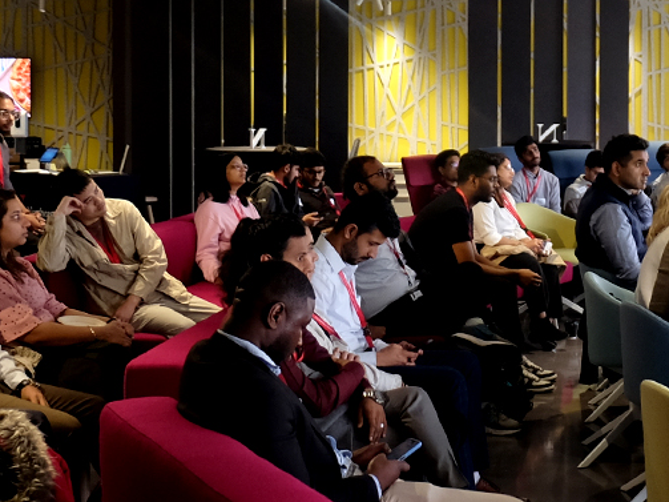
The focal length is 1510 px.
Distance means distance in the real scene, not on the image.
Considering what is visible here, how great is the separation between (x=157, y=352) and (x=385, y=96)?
13483 millimetres

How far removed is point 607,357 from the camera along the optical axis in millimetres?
6086

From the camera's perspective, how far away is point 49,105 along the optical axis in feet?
67.6

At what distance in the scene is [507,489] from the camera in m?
5.68

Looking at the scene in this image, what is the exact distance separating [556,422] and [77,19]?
583 inches

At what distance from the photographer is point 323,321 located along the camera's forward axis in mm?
5377

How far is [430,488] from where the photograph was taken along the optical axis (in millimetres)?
3700

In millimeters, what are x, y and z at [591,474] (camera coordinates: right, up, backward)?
(1004, -878, -5841)

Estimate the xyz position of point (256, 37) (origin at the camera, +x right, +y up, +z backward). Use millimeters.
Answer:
(-861, 2392, -17357)

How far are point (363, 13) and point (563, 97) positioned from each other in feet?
8.59

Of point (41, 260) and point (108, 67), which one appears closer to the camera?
point (41, 260)

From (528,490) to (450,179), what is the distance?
5.34 metres

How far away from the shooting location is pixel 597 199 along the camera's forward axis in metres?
7.45

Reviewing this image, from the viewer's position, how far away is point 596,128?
1680cm

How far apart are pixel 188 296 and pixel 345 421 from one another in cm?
245

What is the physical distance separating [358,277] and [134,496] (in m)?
3.61

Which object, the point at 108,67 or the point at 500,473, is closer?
the point at 500,473

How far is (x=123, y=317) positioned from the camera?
6.51 meters

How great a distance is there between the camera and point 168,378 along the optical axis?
14.1 ft

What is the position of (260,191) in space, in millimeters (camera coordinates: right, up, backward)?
(-466, 381, -9839)
